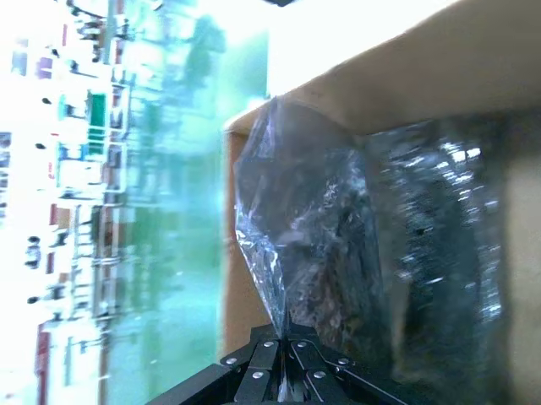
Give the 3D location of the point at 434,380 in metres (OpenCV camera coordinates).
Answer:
(0.136, 0.146, 0.267)

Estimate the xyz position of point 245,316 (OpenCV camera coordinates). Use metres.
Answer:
(-0.021, 0.106, 0.303)

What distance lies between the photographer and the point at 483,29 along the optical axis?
0.142 m

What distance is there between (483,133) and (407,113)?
55 mm

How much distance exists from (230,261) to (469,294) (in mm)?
194

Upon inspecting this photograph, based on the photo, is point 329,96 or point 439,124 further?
point 439,124

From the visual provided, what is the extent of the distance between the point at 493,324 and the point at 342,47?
0.332 meters

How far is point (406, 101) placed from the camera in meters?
0.225

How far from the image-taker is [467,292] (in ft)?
0.822

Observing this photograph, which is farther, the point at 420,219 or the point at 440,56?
the point at 420,219

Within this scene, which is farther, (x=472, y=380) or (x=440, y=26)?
(x=472, y=380)

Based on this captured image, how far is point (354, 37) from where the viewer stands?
38.9 cm

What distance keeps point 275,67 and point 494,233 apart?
40.6cm

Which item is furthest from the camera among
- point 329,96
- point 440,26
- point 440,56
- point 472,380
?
point 472,380

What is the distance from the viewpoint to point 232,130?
30.0 centimetres

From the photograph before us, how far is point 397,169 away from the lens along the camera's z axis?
0.289 m

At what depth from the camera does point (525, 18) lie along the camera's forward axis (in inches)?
5.25

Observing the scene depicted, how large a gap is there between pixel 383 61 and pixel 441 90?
0.181ft

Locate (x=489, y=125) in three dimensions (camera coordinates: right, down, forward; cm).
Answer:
(15.9, -5.5, 23.7)

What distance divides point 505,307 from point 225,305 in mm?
220

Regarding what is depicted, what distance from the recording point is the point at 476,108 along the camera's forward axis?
0.223 meters

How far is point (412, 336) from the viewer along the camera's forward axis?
0.279m

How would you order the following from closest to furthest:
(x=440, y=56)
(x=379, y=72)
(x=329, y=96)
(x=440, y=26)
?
1. (x=440, y=26)
2. (x=440, y=56)
3. (x=379, y=72)
4. (x=329, y=96)
